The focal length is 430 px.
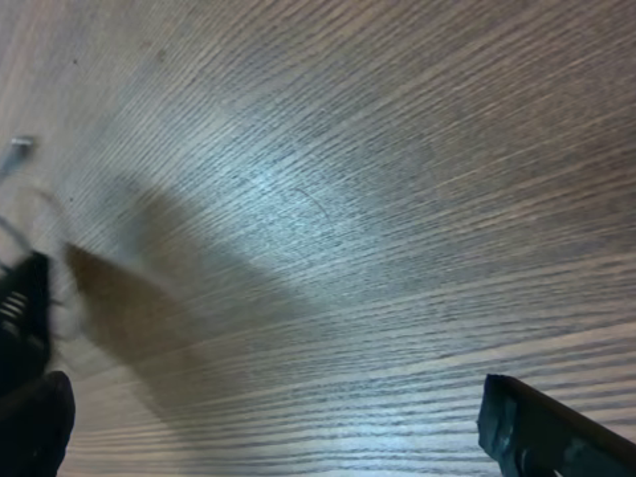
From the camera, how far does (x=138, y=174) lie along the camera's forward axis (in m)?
0.232

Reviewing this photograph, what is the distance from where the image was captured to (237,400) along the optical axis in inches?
9.33

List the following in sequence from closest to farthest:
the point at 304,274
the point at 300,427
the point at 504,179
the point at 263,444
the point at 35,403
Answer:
the point at 35,403 < the point at 504,179 < the point at 304,274 < the point at 300,427 < the point at 263,444

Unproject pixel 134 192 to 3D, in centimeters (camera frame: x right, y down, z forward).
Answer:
(-10.5, -2.6, 23.8)

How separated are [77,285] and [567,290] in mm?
310

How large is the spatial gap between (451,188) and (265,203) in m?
0.079

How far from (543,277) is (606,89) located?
0.055 meters

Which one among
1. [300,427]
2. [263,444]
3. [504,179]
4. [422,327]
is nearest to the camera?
[504,179]

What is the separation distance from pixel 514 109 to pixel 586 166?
0.081 feet

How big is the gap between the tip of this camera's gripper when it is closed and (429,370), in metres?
0.089

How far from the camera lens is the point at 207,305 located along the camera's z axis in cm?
22.9

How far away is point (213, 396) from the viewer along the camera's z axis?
0.816 ft

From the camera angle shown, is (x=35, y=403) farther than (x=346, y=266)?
No

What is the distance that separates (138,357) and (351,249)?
0.195 m

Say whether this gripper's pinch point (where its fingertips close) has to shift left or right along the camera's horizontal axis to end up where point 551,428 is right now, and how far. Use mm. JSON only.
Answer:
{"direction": "right", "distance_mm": 48}

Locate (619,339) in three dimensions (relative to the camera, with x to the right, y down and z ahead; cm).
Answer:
(8.6, 2.9, 13.0)

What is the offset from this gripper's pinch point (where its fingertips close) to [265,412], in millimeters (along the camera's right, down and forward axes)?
(-20, 58, 132)

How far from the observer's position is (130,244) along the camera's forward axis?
25.4cm

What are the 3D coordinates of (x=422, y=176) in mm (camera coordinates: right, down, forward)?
(35, -21, 148)

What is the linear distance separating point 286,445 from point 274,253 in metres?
0.107

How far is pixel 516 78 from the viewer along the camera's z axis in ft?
0.413

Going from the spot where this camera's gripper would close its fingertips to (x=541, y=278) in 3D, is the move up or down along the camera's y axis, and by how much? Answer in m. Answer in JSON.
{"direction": "up", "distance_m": 0.022}

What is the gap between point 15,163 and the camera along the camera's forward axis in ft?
1.025

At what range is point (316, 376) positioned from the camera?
199 millimetres

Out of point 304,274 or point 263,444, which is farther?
point 263,444

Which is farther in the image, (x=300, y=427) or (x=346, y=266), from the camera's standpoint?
(x=300, y=427)

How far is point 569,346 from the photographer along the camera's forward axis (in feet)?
0.452
